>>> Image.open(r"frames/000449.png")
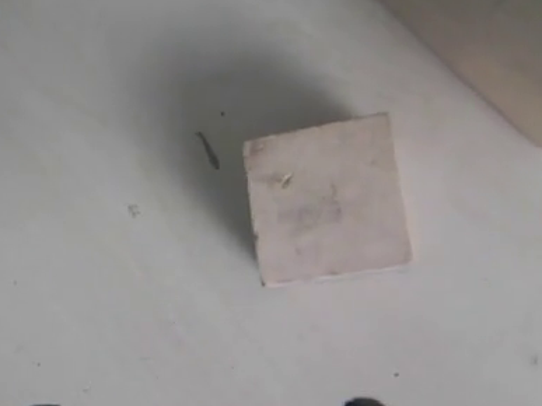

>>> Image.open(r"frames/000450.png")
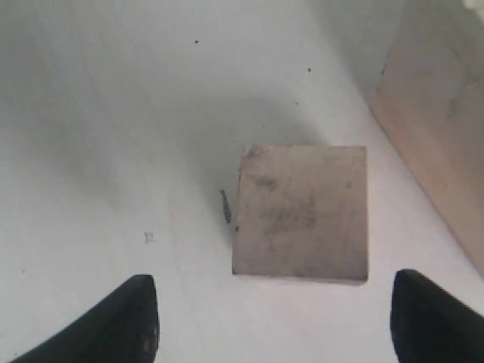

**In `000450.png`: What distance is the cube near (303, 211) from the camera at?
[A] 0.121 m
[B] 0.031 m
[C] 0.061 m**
A

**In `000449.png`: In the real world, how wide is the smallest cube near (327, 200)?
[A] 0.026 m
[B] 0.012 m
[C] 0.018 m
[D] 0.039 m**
D

